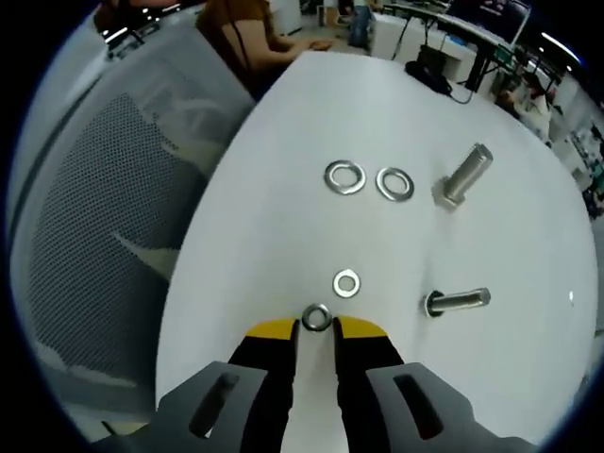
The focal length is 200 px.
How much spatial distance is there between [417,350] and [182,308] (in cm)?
18.1

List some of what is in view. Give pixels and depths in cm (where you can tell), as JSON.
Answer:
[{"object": "small bolt", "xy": [458, 300], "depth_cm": 8.4}, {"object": "small washer", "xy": [318, 318], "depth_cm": 12.4}, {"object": "mesh chair", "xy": [95, 237]}]

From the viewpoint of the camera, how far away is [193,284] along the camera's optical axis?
0.443ft

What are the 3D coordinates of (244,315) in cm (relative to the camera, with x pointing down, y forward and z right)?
(5.9, 12.6, -4.5)

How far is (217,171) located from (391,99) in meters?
0.246

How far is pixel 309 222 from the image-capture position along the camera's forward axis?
0.151m

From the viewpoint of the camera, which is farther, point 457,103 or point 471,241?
point 457,103

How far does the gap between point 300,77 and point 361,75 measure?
104mm

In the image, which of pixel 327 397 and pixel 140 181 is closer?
pixel 327 397

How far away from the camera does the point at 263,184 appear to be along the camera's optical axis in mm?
168

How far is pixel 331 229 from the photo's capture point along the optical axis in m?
0.148

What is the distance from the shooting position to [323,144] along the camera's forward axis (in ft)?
0.603

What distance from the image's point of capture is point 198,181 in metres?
0.193

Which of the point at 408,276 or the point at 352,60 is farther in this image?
the point at 352,60

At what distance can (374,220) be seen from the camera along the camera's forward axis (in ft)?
0.491

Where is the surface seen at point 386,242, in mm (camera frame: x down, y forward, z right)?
(9, 142, 58)

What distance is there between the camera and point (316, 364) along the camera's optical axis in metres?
0.111

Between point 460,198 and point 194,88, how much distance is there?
0.295m
